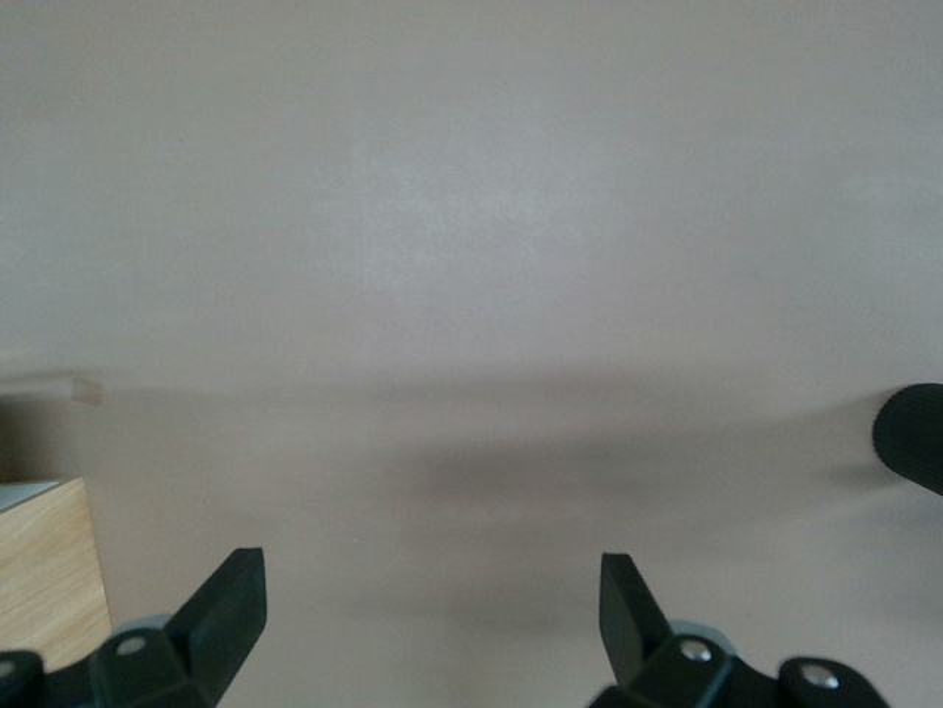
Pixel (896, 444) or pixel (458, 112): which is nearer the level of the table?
Pixel (458, 112).
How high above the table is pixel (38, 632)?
Roughly 78 mm.
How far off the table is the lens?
Roughly 538 mm.
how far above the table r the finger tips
Roughly 383 mm.
